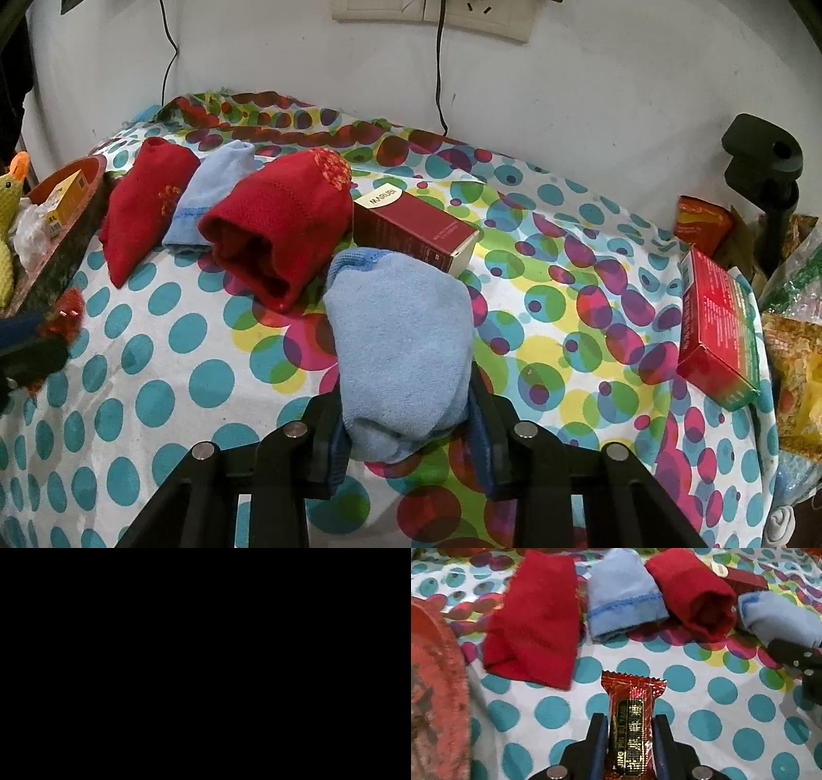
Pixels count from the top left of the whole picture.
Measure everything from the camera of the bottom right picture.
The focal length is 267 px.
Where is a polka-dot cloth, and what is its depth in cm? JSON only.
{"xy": [742, 741], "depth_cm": 16.0}
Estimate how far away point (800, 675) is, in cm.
20.1
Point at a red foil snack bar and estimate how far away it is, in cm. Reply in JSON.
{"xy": [632, 732], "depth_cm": 10.4}
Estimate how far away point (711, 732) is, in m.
0.164
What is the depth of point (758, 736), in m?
0.162
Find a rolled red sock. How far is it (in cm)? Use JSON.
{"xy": [693, 597], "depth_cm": 18.5}
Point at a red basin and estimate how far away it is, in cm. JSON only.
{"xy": [429, 653], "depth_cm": 18.5}
